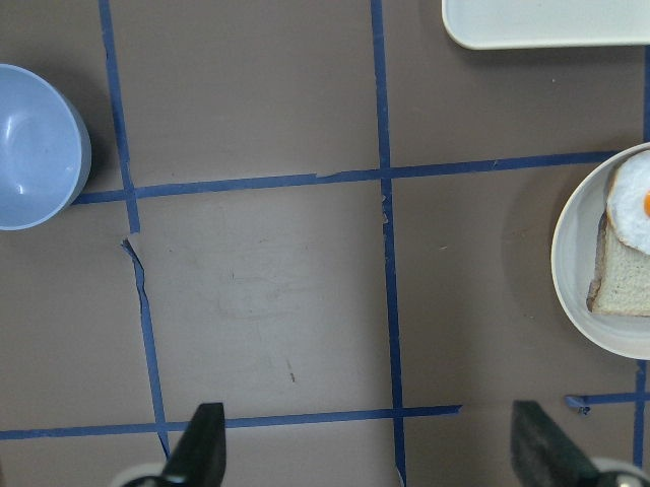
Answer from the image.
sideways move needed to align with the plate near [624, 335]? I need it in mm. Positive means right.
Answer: +267
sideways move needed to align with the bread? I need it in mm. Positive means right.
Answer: +254
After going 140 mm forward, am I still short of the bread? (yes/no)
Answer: yes
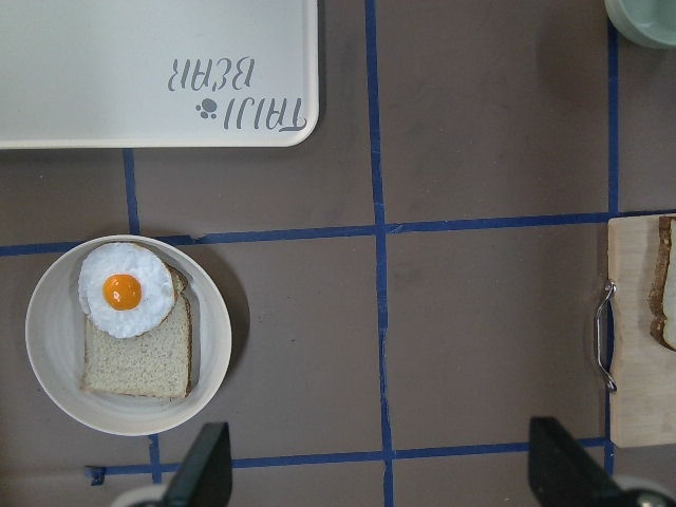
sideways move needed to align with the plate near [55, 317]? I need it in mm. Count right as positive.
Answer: -298
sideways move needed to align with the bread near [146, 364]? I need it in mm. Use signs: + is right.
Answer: -206
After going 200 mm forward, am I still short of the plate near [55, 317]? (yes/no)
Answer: yes
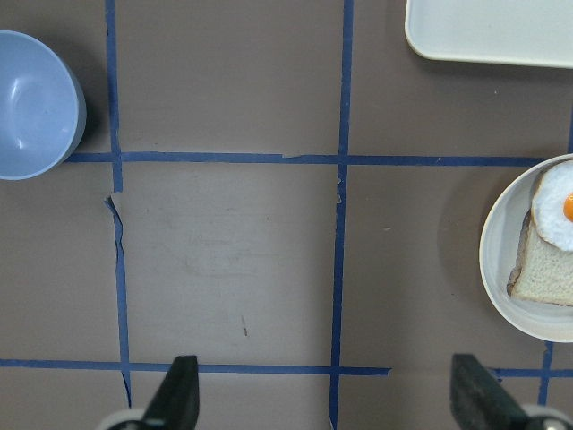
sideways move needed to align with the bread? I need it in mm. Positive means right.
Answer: +252
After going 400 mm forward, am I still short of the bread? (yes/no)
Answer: no
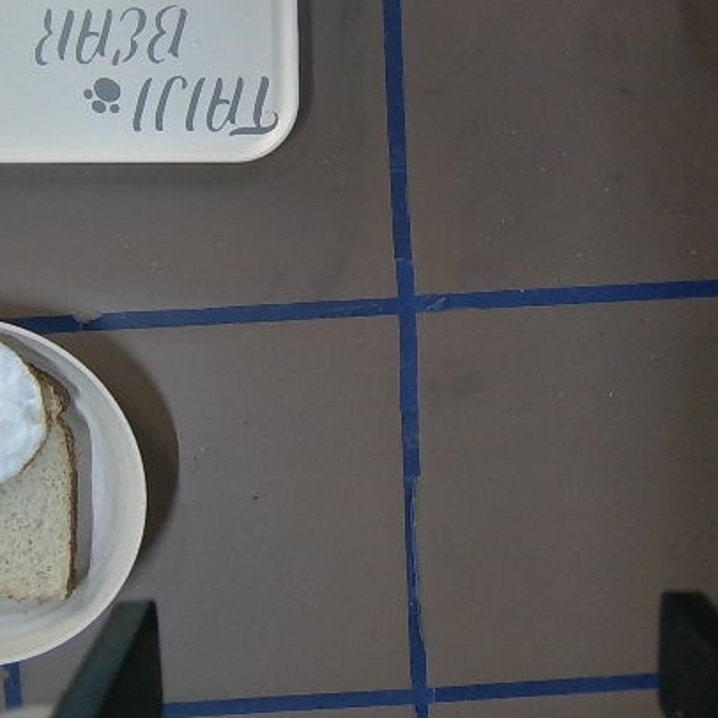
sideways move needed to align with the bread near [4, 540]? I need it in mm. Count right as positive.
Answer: -206
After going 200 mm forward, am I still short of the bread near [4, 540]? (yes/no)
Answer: yes
